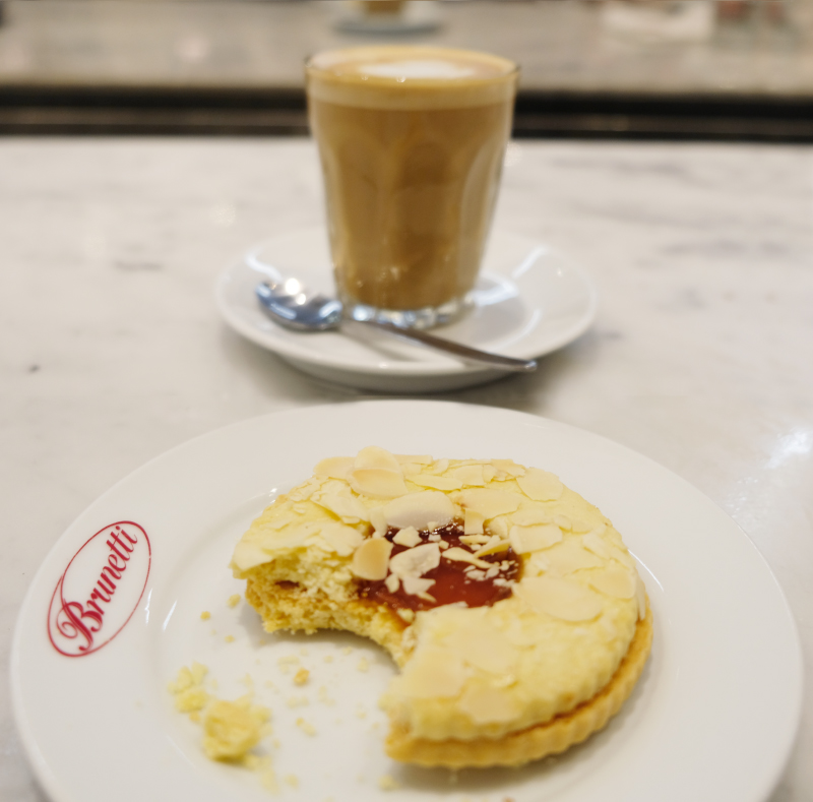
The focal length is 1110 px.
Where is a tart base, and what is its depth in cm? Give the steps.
Position in the image: (389, 635)
Edge pixels: (246, 599), (603, 727)
Span in the image = √((603 - 246)² + (727 - 599)²) = 379 px
True span ≈ 8.8 cm
Distance = focal length × true span / span in the image = 1110 × 8.8 / 379 = 25.8 cm
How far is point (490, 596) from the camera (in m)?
0.27
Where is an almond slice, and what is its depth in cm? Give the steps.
Position in the image: (560, 598)
Edge pixels: (515, 585), (602, 609)
Span in the image = √((602 - 515)² + (609 - 585)²) = 90 px
True span ≈ 2.1 cm
Distance = focal length × true span / span in the image = 1110 × 2.1 / 90 = 25.9 cm
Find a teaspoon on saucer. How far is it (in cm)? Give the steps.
Position in the image: (332, 317)
Edge pixels: (255, 291), (536, 368)
Span in the image = √((536 - 255)² + (368 - 291)²) = 291 px
True span ≈ 10.1 cm
Distance = focal length × true span / span in the image = 1110 × 10.1 / 291 = 38.5 cm
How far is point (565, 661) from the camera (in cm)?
25.4
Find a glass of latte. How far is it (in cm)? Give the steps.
Position in the image: (410, 174)
Edge pixels: (405, 324), (412, 48)
Span in the image = √((412 - 405)² + (324 - 48)²) = 276 px
True span ≈ 9.5 cm
Distance = focal length × true span / span in the image = 1110 × 9.5 / 276 = 38.2 cm
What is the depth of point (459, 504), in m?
0.29
